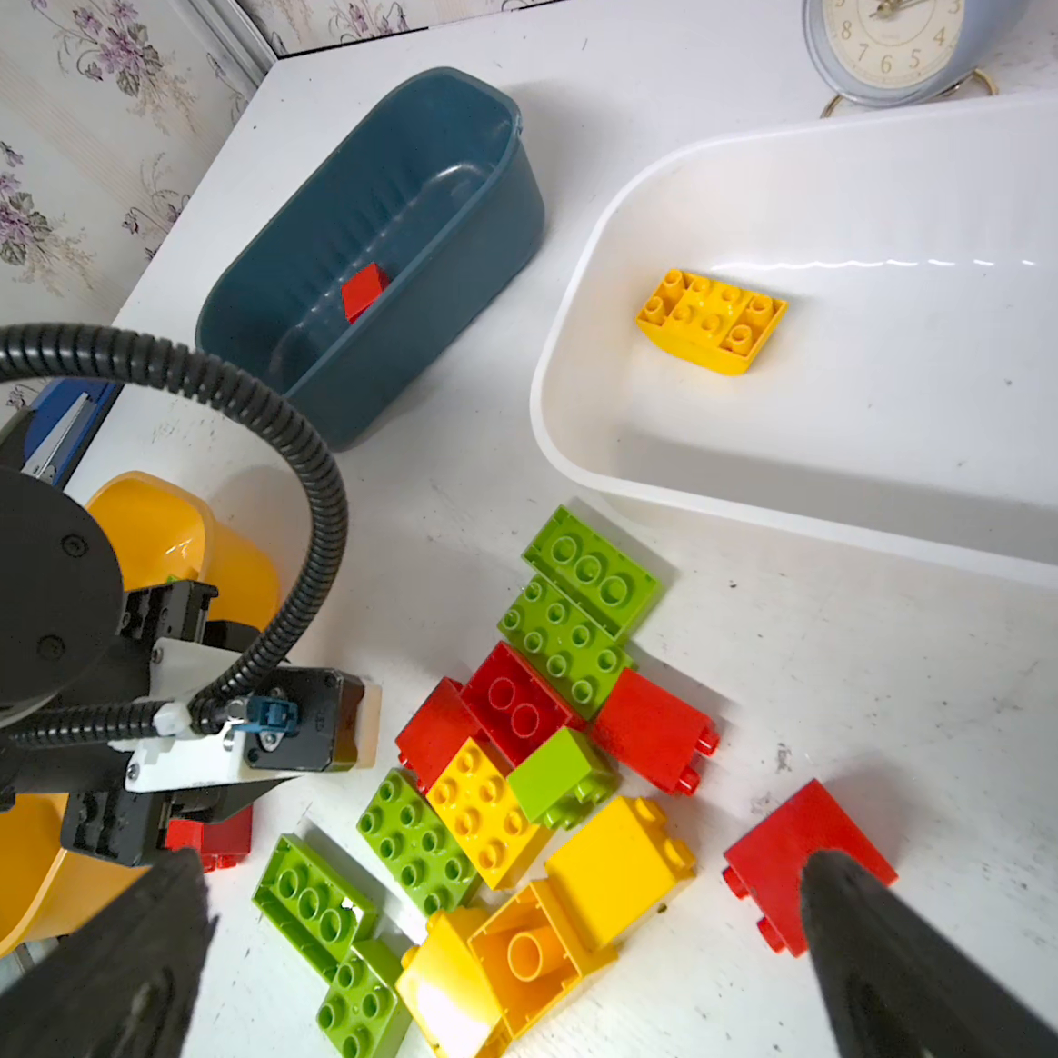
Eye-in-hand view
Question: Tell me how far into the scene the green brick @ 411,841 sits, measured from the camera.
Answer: Around 0.276 metres.

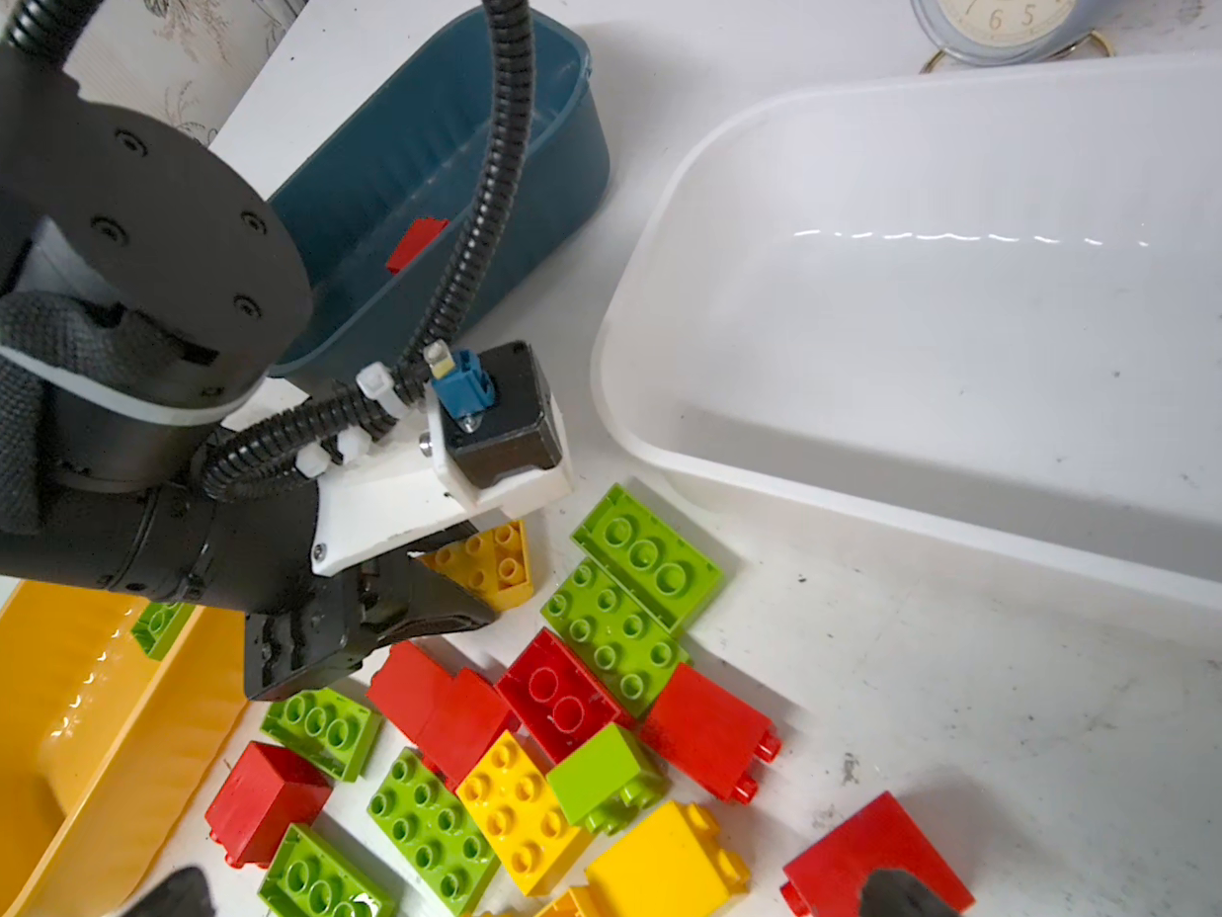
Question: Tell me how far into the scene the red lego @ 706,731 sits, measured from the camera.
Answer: Around 0.238 metres.

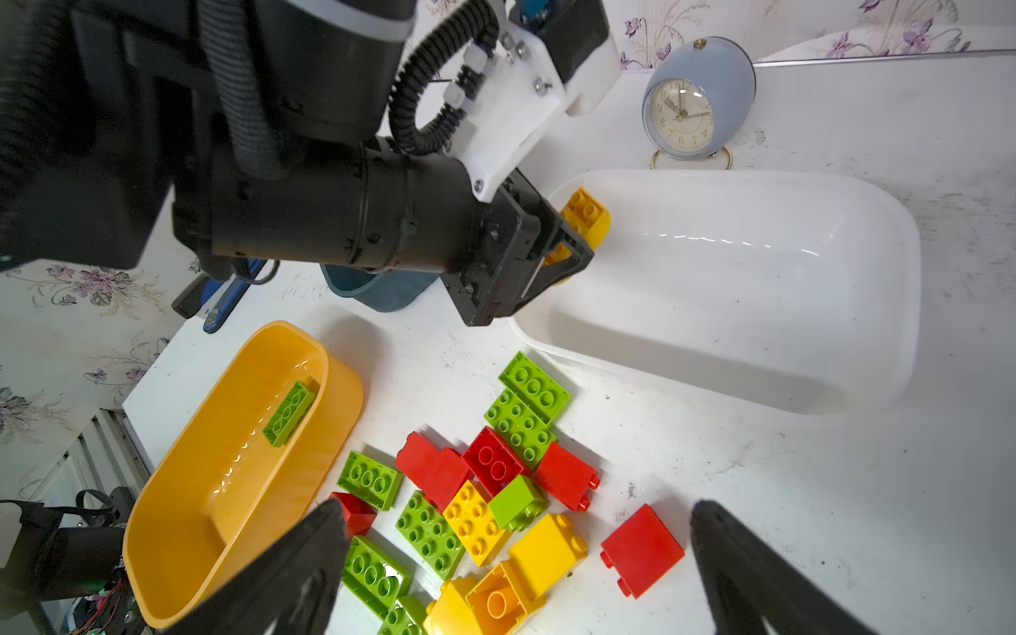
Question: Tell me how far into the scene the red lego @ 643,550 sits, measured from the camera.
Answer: Around 0.214 metres.

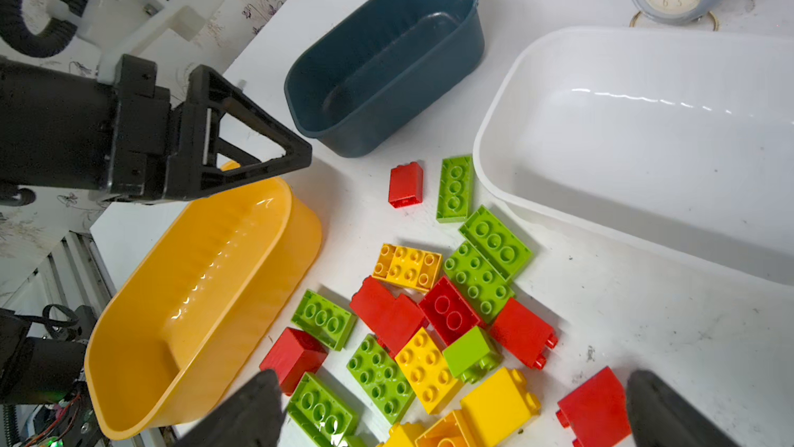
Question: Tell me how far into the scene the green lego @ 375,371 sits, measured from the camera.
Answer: Around 0.294 metres.

